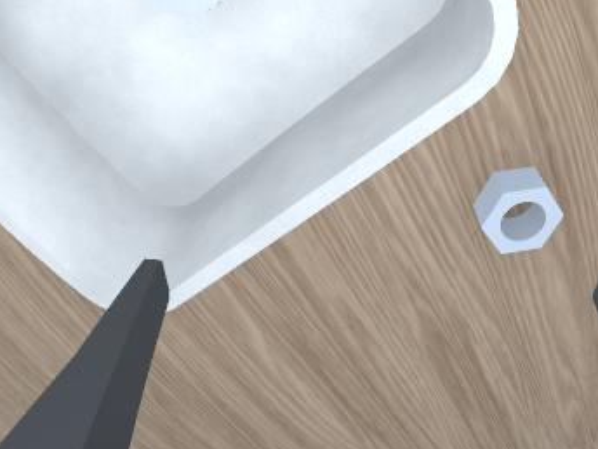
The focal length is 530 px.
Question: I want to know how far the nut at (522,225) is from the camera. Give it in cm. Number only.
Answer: 21.9

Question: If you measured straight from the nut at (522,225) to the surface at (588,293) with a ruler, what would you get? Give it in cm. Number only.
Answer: 7.5

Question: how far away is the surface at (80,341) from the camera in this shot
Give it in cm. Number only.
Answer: 30.0

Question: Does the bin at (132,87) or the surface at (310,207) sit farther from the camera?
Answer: bin at (132,87)

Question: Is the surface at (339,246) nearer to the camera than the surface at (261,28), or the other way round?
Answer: surface at (261,28)

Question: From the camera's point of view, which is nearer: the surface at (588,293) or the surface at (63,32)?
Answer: surface at (63,32)

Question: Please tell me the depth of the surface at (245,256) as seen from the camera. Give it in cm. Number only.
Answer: 16.3

